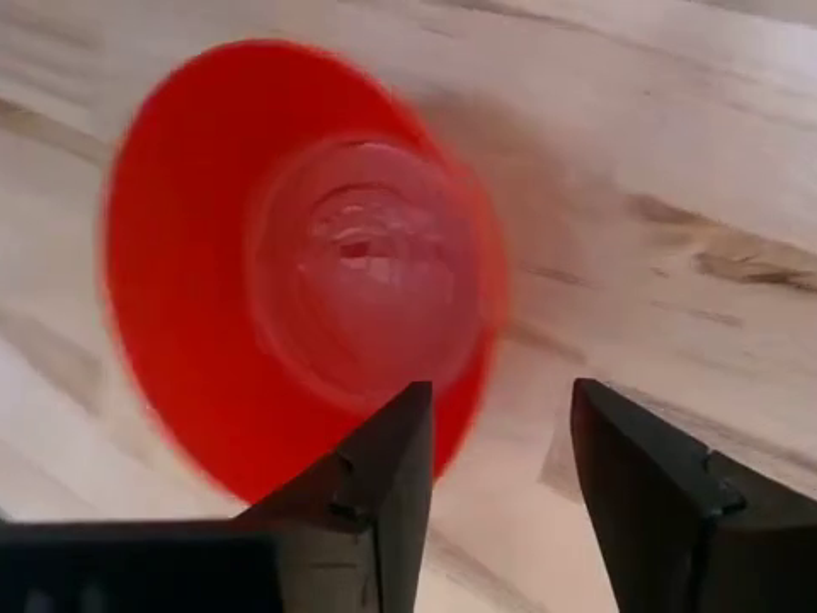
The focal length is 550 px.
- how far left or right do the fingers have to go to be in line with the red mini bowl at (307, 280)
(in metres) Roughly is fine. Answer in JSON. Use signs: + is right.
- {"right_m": -0.06}
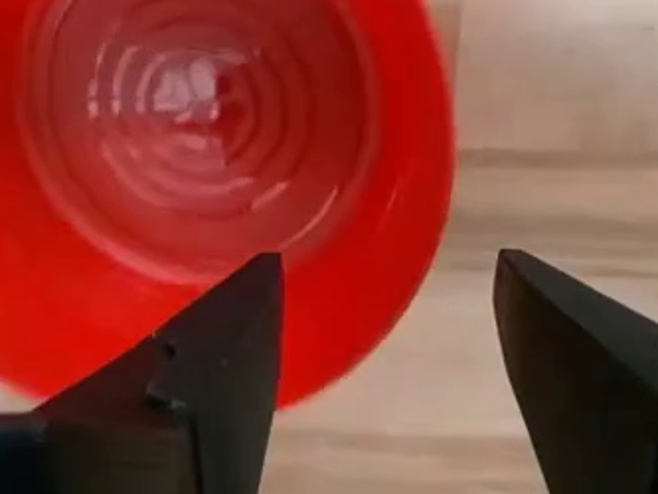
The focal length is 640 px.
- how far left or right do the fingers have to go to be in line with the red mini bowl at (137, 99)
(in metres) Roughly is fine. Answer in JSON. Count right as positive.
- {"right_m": -0.06}
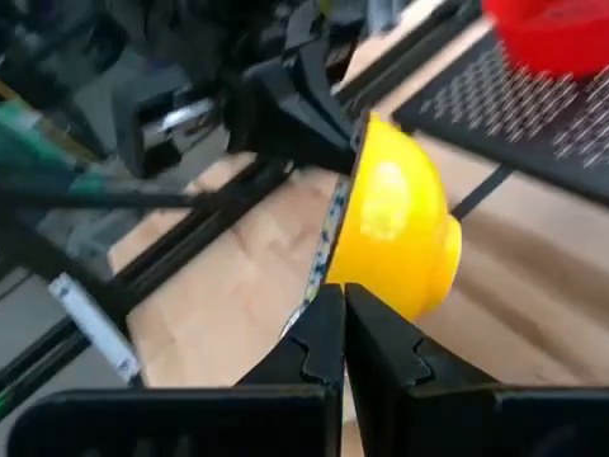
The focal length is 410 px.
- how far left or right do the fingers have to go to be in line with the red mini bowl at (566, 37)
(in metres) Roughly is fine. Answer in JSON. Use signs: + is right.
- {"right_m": 0.15}
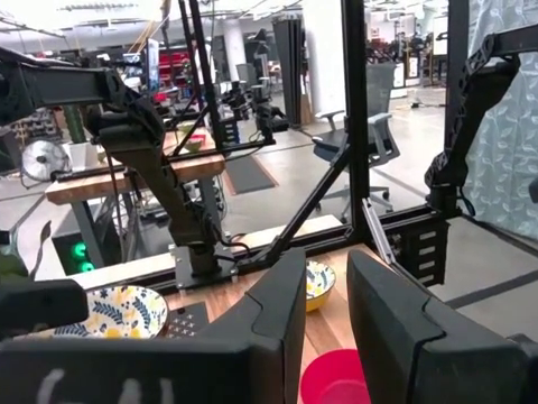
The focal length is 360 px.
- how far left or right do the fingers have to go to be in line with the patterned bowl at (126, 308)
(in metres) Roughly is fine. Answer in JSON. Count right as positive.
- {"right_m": -0.19}
